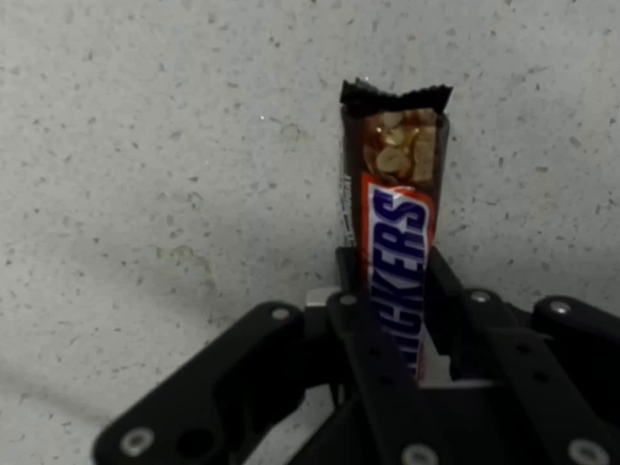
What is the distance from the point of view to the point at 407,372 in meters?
0.09

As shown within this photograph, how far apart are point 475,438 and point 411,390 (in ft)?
0.04

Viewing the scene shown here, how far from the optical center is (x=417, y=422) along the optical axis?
0.251ft

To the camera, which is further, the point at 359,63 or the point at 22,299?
the point at 22,299

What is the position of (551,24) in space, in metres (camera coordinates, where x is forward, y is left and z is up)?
(0.158, -0.080, 0.069)

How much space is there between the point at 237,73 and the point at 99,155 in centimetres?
5.8

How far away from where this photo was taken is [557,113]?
0.17m

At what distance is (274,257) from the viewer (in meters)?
0.18

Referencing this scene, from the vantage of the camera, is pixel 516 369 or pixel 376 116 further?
pixel 376 116

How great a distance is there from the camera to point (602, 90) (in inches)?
6.49

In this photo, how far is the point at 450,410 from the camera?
0.296 ft

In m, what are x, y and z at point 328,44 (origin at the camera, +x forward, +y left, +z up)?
(0.159, -0.006, 0.063)

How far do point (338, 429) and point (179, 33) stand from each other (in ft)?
0.44

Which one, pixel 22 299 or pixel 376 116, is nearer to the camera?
pixel 376 116

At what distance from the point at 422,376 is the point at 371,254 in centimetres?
5.9

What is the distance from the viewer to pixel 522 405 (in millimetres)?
82

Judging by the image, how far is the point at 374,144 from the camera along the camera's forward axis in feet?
0.47
